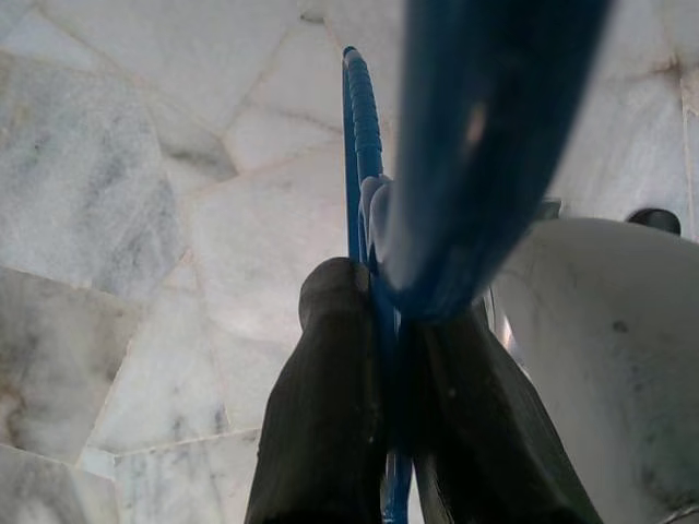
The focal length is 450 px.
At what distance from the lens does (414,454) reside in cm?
7.4

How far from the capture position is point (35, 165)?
0.699m

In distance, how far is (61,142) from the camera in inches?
26.95

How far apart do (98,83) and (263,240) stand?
337 mm

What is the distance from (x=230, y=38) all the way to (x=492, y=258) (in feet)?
2.116

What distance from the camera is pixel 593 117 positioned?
1.853 ft

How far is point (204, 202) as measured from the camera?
0.673m

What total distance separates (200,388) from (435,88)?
2.482ft

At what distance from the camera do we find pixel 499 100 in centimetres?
6.6

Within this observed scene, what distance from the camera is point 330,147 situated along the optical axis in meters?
0.632

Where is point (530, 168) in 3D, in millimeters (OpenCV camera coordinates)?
(29, -15, 71)

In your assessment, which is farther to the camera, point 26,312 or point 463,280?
point 26,312

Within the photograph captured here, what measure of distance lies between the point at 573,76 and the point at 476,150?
20mm

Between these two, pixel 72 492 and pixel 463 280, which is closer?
pixel 463 280

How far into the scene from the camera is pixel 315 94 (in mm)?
619

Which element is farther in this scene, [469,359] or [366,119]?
[366,119]

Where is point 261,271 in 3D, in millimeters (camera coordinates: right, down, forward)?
(-140, 18, 683)
